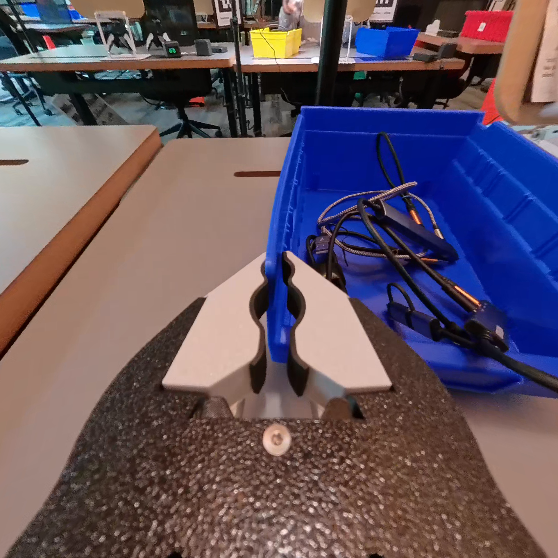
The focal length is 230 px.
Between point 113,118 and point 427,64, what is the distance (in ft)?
7.57

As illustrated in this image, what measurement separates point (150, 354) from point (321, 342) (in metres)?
0.05

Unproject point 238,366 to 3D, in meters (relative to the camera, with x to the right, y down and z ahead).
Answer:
(-0.012, 0.026, 0.069)

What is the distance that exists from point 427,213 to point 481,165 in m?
0.07

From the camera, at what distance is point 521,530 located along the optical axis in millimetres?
42

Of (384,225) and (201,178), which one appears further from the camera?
(201,178)

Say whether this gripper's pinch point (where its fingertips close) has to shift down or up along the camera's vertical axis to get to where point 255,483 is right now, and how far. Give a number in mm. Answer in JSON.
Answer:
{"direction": "down", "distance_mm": 53}

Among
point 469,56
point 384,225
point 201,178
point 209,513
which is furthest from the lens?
point 469,56

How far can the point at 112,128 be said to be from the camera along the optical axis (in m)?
0.46

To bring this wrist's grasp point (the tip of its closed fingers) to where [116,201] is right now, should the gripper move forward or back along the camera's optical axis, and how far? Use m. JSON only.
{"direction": "forward", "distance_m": 0.184}

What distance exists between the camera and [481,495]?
0.04 meters

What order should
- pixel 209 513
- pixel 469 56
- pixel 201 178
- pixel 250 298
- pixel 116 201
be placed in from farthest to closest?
pixel 469 56 → pixel 201 178 → pixel 116 201 → pixel 250 298 → pixel 209 513

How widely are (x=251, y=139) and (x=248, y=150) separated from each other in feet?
0.17

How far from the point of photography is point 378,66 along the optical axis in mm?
1218

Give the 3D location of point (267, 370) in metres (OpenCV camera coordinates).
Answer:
(-0.009, 0.071, 0.180)

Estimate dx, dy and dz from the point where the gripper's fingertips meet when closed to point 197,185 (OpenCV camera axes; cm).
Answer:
(-12.8, -13.2, 21.4)

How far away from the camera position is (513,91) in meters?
0.28

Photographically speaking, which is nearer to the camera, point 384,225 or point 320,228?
point 384,225

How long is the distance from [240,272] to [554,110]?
0.43 m

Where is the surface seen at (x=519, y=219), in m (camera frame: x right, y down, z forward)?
(0.208, -0.051, 0.202)

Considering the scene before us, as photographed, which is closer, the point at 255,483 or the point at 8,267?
the point at 255,483

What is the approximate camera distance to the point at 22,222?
0.27 meters

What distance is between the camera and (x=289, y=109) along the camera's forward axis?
2.85m

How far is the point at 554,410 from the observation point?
16.2 centimetres

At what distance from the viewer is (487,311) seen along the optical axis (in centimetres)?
13.9

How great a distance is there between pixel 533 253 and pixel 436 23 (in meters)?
2.31

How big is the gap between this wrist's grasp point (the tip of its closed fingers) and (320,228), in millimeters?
143
